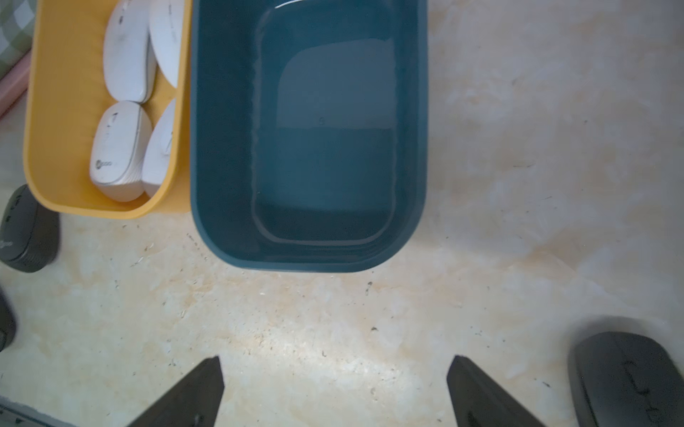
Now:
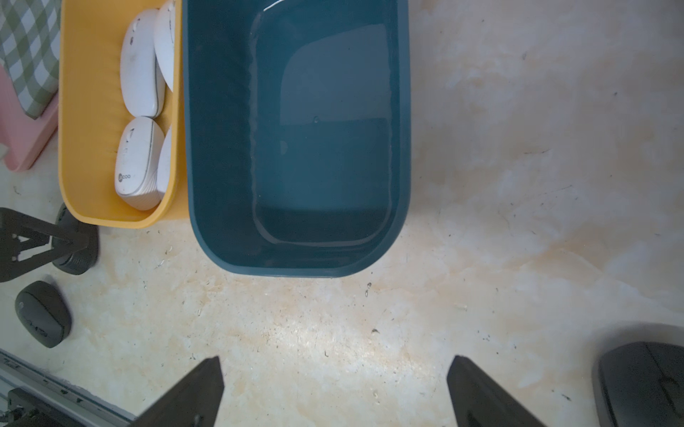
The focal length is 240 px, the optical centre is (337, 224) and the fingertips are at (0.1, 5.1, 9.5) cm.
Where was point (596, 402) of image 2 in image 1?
[571, 387]
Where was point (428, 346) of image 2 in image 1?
[425, 342]
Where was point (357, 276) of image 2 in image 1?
[359, 275]
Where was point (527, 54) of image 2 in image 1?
[516, 81]
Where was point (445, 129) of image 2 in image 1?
[444, 139]
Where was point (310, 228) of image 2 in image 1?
[311, 227]
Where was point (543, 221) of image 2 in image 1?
[528, 227]
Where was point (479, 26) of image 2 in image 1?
[475, 52]
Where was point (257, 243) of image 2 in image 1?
[256, 240]
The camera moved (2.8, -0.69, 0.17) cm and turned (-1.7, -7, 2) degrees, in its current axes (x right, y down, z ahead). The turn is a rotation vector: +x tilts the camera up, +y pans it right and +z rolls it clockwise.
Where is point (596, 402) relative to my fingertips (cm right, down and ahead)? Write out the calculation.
Same point in image 1: (571, 387)
Lens distortion: small
Without the rotation = (571, 387) rotated by (1.7, 7, -2) degrees = (637, 389)
Parallax in x = 637 - 596 = 41 px
Pixels from centre = 637 - 337 = 300 px
Depth = (focal length * move right - pixels from centre * move ahead) / parallax = (240 * 2.8 - 300 * 0.17) / 41 = (672 - 51) / 41 = 621 / 41 = 15.1 cm
Right of the camera ~ 16.4 cm
Down from the camera ~ 10.5 cm
Offset = (right, down, depth) - fingertips = (16.4, 10.5, 15.1) - (0.1, 5.1, 9.5) = (16.3, 5.4, 5.6) cm
If I closed now, would that point be between the fingertips? no
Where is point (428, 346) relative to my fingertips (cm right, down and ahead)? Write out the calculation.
Same point in image 1: (425, 342)
Lens distortion: small
Without the rotation = (425, 342) rotated by (1.7, 7, -2) degrees = (463, 336)
Parallax in x = 463 - 428 = 35 px
Pixels from centre = 463 - 337 = 126 px
Depth = (focal length * move right - pixels from centre * move ahead) / parallax = (240 * 2.8 - 126 * 0.17) / 35 = (672 - 21.42) / 35 = 650.58 / 35 = 18.6 cm
Right of the camera ~ 7.1 cm
Down from the camera ~ 8.8 cm
Offset = (right, down, depth) - fingertips = (7.1, 8.8, 18.6) - (0.1, 5.1, 9.5) = (7.0, 3.7, 9.1) cm
If I closed now, would that point be between the fingertips? no
